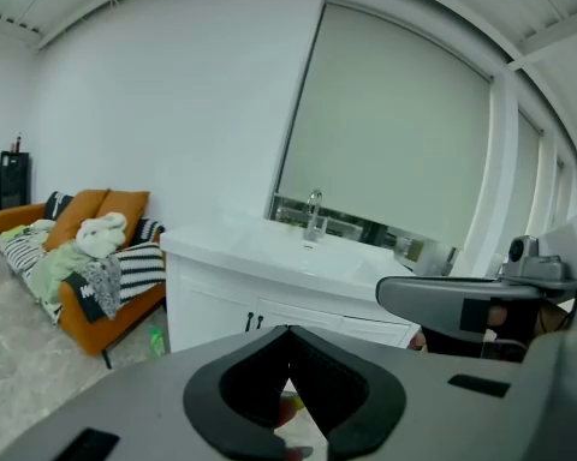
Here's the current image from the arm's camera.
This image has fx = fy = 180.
Can you tell how far the spot at pixel (189, 285) is from the camera?
It's roughly 22 inches from the lens.
Determine the distance from the spot at pixel (189, 285) to the door at (210, 297).
About 3 inches, straight-line.
Depth of the spot at pixel (361, 108) from the viewer?
Maybe 39 inches.
For this image, is the door at (210, 297) less than 10 inches away from the camera? Reply YES or NO.
NO.
How far does the spot at pixel (190, 208) sit from the spot at pixel (361, 108)?
About 48 inches.
Camera distance of the spot at pixel (190, 208)?
I'd estimate 39 inches.
Would you say the spot at pixel (226, 220) sits under 90 inches away from the camera? Reply YES or NO.
YES.
